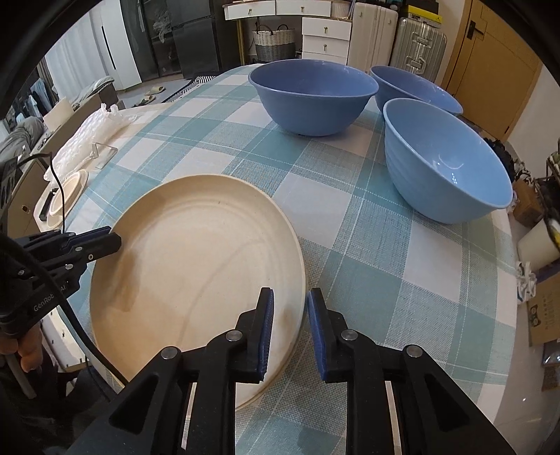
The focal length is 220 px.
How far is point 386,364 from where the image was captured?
0.067 metres

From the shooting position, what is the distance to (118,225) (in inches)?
6.07

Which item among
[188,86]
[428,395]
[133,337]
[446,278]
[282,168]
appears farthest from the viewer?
[188,86]

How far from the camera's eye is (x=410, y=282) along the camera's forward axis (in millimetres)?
172

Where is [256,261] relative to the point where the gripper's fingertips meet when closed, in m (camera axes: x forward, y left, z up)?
(0.033, 0.027, 0.022)

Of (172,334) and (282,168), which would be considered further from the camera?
(282,168)

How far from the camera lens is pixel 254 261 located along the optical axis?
163 mm

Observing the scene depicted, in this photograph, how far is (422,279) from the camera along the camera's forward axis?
0.172m

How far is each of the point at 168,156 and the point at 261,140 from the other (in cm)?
14.5

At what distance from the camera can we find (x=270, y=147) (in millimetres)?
257

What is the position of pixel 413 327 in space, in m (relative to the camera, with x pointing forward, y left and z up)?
(0.153, -0.106, -0.073)

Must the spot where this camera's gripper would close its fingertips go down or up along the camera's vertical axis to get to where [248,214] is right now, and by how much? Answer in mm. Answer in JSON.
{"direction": "up", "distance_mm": 60}

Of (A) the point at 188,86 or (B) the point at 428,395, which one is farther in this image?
(A) the point at 188,86

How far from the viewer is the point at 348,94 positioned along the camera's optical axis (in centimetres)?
26.3

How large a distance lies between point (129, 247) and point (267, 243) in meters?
0.139

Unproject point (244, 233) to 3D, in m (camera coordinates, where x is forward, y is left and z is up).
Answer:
(0.173, 0.037, 0.007)

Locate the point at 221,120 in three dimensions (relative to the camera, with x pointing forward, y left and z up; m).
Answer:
(0.298, 0.112, 0.199)

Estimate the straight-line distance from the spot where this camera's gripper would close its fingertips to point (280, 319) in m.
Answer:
0.019

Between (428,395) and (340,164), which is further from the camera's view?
(340,164)

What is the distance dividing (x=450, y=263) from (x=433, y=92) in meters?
0.316

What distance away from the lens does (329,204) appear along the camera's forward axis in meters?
0.211

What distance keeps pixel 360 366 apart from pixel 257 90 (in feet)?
0.848

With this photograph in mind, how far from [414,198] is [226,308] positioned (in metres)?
0.190

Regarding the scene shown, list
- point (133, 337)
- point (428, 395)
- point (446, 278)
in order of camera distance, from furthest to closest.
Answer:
point (446, 278), point (133, 337), point (428, 395)

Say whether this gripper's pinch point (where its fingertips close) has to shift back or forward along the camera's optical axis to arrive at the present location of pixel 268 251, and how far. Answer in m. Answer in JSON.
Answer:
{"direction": "forward", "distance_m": 0.033}

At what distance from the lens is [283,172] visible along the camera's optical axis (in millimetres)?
234
